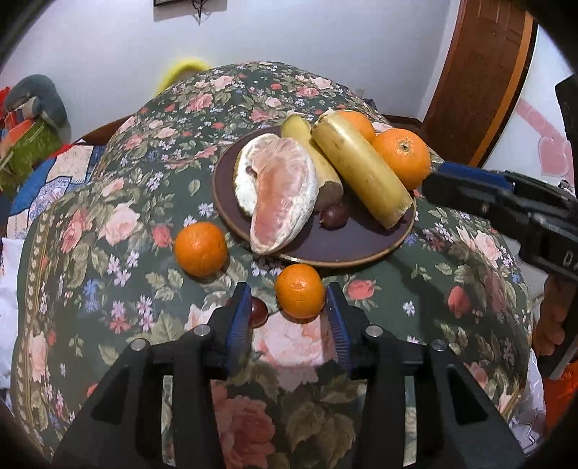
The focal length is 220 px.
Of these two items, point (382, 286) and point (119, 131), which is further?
point (119, 131)

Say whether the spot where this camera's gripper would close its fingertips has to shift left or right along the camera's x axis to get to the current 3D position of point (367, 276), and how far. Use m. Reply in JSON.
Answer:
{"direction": "right", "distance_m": 0.057}

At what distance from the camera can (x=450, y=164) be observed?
12.1cm

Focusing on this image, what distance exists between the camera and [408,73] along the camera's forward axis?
4.503 feet

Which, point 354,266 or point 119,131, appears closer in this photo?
point 354,266

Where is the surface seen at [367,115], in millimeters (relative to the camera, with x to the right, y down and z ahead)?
(175, -264, 430)

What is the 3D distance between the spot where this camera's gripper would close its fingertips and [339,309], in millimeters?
44

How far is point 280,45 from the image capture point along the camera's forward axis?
1015 millimetres

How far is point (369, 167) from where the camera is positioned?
15.8 centimetres

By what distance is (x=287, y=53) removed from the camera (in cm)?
107.4

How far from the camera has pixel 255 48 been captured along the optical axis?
98.6 centimetres

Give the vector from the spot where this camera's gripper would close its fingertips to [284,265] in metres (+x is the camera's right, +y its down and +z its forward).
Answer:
(-0.004, -0.011, 0.027)

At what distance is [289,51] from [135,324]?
60.87 inches

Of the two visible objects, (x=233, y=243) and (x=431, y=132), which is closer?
(x=233, y=243)

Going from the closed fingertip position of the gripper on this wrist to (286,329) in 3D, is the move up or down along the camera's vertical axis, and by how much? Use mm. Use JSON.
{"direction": "down", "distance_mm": 25}

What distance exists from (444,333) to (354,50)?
1.761 metres

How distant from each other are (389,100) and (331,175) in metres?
2.048

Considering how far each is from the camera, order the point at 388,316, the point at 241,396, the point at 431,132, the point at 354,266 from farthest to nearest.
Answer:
1. the point at 431,132
2. the point at 354,266
3. the point at 388,316
4. the point at 241,396

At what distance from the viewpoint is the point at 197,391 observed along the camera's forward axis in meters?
0.048

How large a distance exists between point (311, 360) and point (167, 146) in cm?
36.7

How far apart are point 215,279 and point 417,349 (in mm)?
129

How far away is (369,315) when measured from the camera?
5.23 inches

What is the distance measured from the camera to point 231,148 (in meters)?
0.217

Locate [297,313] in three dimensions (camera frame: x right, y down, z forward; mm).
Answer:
(5, 46, 120)

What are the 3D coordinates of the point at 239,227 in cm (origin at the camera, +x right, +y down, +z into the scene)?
(-3.6, -0.4, 15.7)

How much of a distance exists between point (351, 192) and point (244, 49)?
52.87 inches

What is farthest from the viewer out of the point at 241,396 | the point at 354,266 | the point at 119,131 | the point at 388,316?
the point at 119,131
